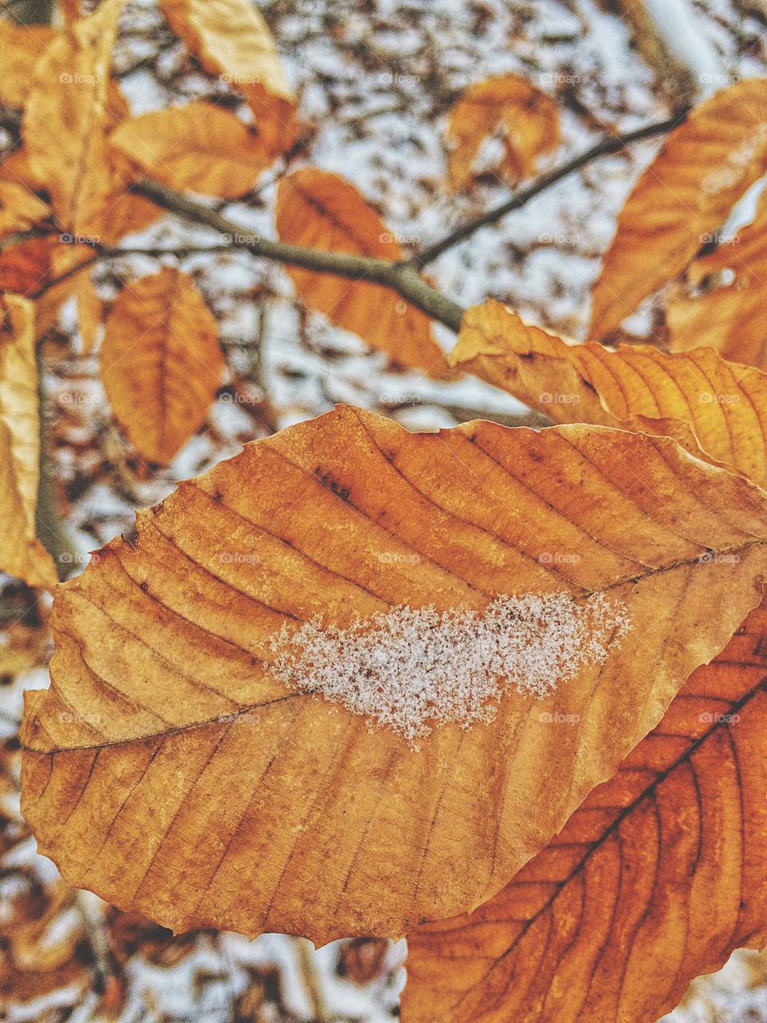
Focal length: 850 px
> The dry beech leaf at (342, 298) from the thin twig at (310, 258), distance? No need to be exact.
0.04 metres
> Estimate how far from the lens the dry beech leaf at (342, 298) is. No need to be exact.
0.23 metres
